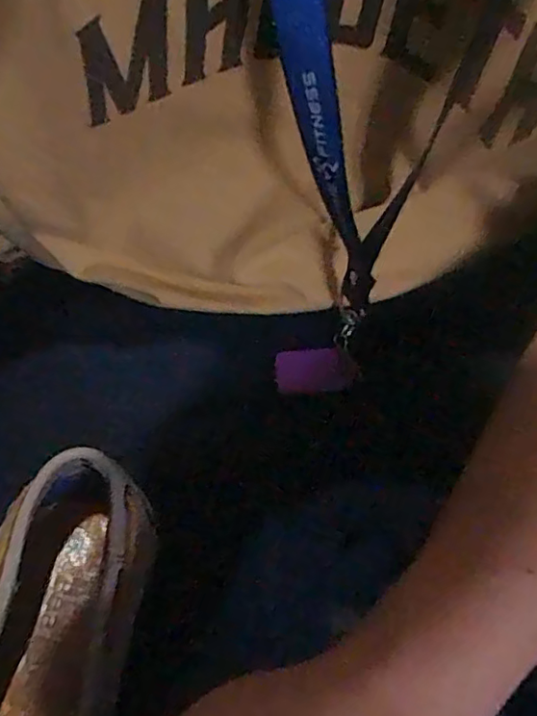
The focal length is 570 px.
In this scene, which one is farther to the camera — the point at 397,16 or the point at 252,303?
the point at 252,303

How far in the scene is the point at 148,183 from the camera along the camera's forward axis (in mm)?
283

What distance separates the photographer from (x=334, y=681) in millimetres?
179

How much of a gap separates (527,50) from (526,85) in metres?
0.01

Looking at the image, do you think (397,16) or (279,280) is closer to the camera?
(397,16)

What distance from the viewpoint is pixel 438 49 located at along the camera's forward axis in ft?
0.75

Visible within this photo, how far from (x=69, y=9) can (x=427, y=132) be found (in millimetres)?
151

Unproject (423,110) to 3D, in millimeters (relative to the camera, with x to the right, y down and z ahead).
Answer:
(68, -108, 248)

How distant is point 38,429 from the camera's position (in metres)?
0.34

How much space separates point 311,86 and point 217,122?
5.7 cm

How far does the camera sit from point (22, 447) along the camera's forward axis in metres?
0.33

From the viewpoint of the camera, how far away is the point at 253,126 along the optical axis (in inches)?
10.27

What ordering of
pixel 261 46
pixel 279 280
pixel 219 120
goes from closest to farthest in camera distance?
pixel 261 46 < pixel 219 120 < pixel 279 280

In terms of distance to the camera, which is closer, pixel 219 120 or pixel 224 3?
pixel 224 3

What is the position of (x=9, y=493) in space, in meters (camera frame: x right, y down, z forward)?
(-0.144, 0.075, 0.318)

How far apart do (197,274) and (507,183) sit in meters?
0.18

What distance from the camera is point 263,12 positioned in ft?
0.70

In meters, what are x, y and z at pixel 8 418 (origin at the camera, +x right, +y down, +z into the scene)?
(-0.153, 0.035, 0.336)

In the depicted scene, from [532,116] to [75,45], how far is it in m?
0.18

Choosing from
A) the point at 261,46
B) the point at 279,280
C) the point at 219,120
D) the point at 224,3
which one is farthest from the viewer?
the point at 279,280

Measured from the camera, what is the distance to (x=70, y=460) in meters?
0.23

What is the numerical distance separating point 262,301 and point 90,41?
159 mm

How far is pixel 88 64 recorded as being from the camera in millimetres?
217
